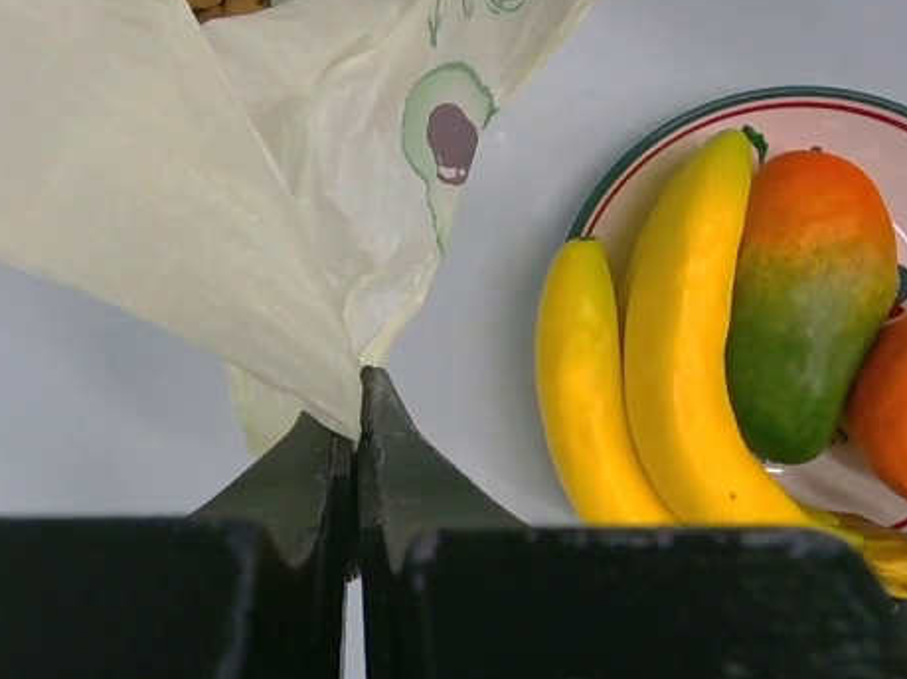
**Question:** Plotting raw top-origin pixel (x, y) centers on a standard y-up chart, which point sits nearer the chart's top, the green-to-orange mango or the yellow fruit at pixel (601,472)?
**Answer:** the yellow fruit

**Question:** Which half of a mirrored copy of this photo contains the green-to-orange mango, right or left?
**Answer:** left

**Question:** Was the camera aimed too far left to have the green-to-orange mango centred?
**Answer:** yes

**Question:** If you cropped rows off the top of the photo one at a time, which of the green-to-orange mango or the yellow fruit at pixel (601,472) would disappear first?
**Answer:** the green-to-orange mango

